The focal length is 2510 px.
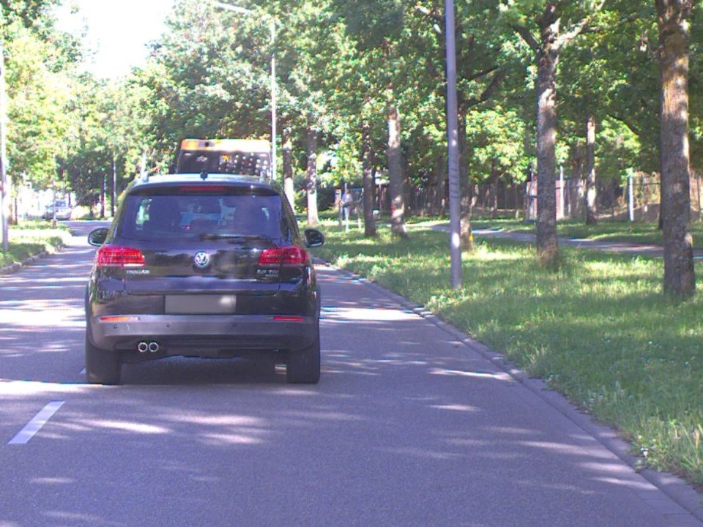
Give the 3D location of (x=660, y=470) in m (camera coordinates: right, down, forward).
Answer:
(1.67, 1.12, 13.63)

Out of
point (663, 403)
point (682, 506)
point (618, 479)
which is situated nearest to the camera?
point (682, 506)

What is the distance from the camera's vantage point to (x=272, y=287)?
730 inches

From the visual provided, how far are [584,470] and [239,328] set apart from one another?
16.3 feet

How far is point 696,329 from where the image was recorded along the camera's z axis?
80.6ft

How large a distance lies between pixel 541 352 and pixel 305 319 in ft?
13.9

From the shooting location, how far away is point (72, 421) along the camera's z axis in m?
16.8

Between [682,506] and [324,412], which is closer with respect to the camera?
[682,506]

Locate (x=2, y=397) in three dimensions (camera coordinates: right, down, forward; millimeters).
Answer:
(-2645, 1010, 19054)

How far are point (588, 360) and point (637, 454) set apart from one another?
18.9 feet

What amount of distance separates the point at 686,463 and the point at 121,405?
5674 millimetres

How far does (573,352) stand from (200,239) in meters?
4.50

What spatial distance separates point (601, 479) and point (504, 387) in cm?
621

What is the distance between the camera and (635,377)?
60.4ft

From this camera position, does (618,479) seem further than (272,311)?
No

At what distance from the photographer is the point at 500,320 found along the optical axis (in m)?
27.7

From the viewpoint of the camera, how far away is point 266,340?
18524 mm

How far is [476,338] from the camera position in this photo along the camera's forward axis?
2646 cm

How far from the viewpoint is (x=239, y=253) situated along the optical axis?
18.6 m

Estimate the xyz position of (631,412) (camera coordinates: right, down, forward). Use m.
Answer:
(1.81, 0.96, 16.27)

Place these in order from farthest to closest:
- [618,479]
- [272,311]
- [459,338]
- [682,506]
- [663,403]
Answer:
1. [459,338]
2. [272,311]
3. [663,403]
4. [618,479]
5. [682,506]

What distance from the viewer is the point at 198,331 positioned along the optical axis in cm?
1847
